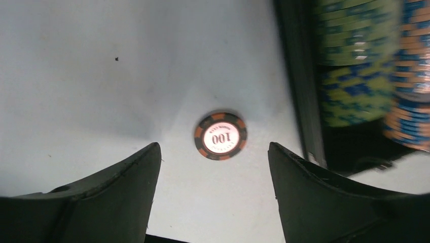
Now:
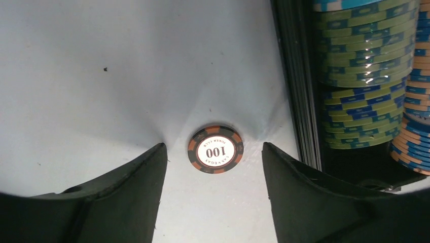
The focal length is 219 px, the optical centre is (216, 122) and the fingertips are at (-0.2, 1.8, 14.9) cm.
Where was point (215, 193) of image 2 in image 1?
[220, 181]
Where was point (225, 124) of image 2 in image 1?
[230, 111]
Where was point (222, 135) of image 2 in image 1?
[227, 121]
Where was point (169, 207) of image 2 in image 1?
[175, 197]
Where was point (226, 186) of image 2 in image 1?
[231, 173]
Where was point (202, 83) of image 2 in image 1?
[207, 71]
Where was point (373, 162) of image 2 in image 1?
[368, 141]
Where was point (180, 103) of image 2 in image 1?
[187, 91]
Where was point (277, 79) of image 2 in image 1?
[278, 66]
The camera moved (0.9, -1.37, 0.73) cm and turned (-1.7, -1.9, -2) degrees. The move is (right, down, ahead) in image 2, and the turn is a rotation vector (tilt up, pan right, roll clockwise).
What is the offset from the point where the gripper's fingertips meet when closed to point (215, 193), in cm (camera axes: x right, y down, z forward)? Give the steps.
Same point in image 1: (220, 181)
Lens distortion: small
Without the rotation = (220, 181) rotated by (1.7, 1.9, 2) degrees = (225, 174)
Disparity in y = 174 - 193 = -19 px
Pixels from centre = 174 - 122 = 52 px
Depth = (focal length × move down - pixels from centre × move ahead) / disparity = (219 × (-1.37) - 52 × 0.73) / (-19) = (-300.03 - 37.96) / (-19) = -337.99 / (-19) = 17.8 cm
Right of the camera = (x - centre x) × depth / focal length = (215 - 216) × 17.8 / 219 = -0.1 cm
Down from the camera = (y - centre y) × depth / focal length = (193 - 122) × 17.8 / 219 = 5.8 cm
From the fingertips = (right, down, depth) - fingertips = (-0.1, 5.8, 17.8) - (-0.2, 1.8, 14.9) = (0.1, 4.0, 2.9) cm
Would the fingertips close on that exact spot? no
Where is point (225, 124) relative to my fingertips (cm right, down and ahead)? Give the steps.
Same point in image 1: (230, 111)
Lens distortion: small
Without the rotation = (230, 111) rotated by (1.7, 1.9, 2) degrees = (238, 105)
Disparity in y = 105 - 124 = -19 px
Pixels from centre = 105 - 122 = -17 px
Depth = (focal length × move down - pixels from centre × move ahead) / disparity = (219 × (-1.37) - (-17) × 0.73) / (-19) = (-300.03 - (-12.41)) / (-19) = -287.62 / (-19) = 15.1 cm
Right of the camera = (x - centre x) × depth / focal length = (225 - 216) × 15.1 / 219 = 0.6 cm
Down from the camera = (y - centre y) × depth / focal length = (124 - 122) × 15.1 / 219 = 0.1 cm
From the fingertips = (right, down, depth) - fingertips = (0.6, 0.1, 15.1) - (-0.2, 1.8, 14.9) = (0.8, -1.7, 0.2) cm
Would the fingertips close on that exact spot? maybe
